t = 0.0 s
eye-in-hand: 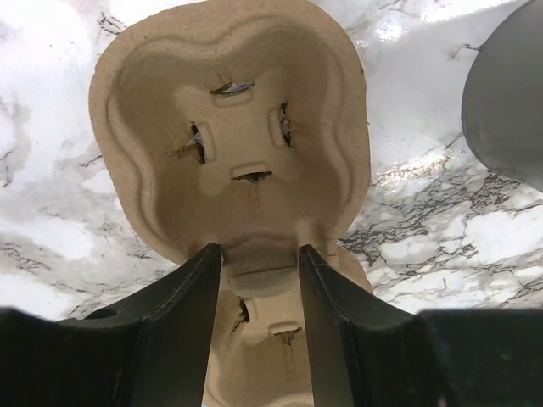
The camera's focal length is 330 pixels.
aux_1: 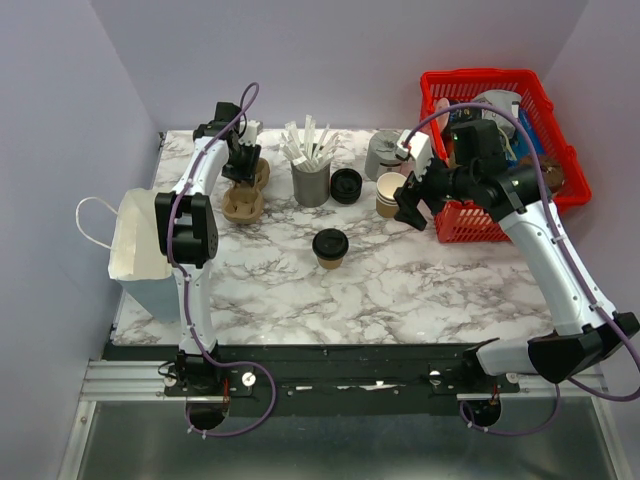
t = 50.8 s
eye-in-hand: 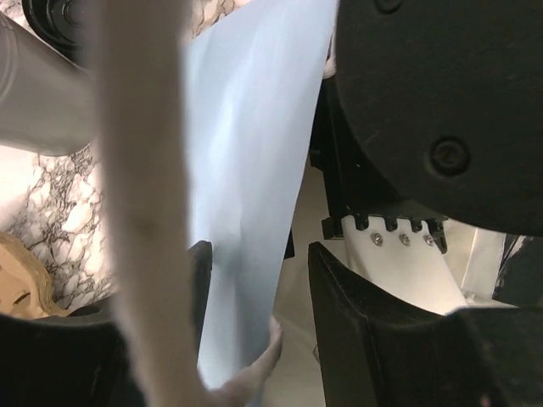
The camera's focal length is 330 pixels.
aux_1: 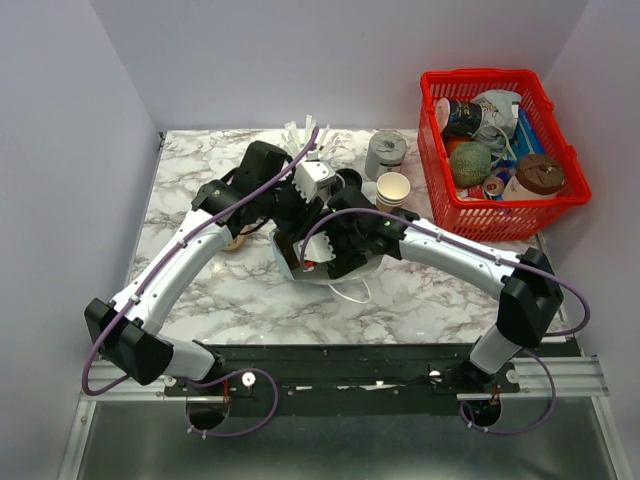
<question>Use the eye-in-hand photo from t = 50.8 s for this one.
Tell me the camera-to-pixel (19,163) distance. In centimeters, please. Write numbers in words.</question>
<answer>Thirty-seven centimetres</answer>
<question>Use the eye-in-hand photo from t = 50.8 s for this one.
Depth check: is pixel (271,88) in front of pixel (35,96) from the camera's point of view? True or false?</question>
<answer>True</answer>
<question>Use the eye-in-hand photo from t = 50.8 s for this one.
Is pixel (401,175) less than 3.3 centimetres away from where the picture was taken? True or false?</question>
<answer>False</answer>
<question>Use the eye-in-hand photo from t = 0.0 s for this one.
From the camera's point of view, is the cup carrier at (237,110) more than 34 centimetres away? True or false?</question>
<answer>False</answer>
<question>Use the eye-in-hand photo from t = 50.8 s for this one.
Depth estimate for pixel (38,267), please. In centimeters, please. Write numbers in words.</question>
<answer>Thirty-two centimetres</answer>
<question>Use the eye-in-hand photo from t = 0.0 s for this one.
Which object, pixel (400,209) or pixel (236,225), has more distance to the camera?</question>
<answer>Pixel (400,209)</answer>
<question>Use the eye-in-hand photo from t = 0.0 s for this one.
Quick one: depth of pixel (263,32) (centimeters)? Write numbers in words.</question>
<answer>Twelve centimetres</answer>
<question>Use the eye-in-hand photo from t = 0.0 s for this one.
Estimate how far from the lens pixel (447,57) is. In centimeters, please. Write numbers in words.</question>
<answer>Eighteen centimetres</answer>
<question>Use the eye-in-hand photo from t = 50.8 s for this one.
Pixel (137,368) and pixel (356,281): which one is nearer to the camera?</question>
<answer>Pixel (137,368)</answer>
